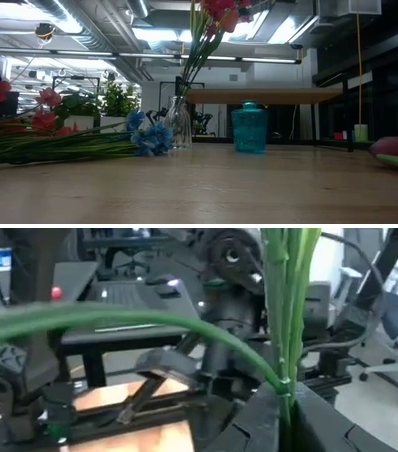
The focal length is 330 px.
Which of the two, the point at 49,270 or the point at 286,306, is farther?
the point at 49,270

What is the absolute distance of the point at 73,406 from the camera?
2.075 ft

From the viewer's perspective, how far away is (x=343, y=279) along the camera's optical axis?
99.91 inches

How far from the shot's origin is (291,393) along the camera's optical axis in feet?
0.29

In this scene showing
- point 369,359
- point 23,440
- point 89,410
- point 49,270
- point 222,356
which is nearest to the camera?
point 222,356

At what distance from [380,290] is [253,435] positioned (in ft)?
2.17

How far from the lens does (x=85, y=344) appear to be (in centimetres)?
85.4

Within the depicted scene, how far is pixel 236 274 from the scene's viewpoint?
0.35 m

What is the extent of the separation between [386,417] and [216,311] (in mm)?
1972

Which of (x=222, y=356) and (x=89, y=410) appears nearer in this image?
(x=222, y=356)

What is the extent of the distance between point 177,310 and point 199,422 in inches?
27.93

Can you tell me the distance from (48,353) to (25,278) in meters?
0.13

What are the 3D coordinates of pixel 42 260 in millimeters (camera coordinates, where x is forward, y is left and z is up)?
(447, 196, 100)

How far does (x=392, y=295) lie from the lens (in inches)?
91.42

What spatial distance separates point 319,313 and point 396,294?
96.31 inches

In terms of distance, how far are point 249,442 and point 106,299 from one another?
1.05 metres

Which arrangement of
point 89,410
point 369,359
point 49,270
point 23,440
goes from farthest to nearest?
point 369,359, point 89,410, point 23,440, point 49,270

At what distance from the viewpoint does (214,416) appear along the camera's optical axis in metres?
0.33

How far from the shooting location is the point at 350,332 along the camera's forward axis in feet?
2.18

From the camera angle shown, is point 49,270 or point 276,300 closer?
point 276,300

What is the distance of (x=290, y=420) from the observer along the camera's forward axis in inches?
3.38

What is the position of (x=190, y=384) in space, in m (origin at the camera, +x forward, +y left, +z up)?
(0.318, 0.007, -0.042)

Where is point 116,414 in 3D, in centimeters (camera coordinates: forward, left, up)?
(61.6, 14.4, -13.4)
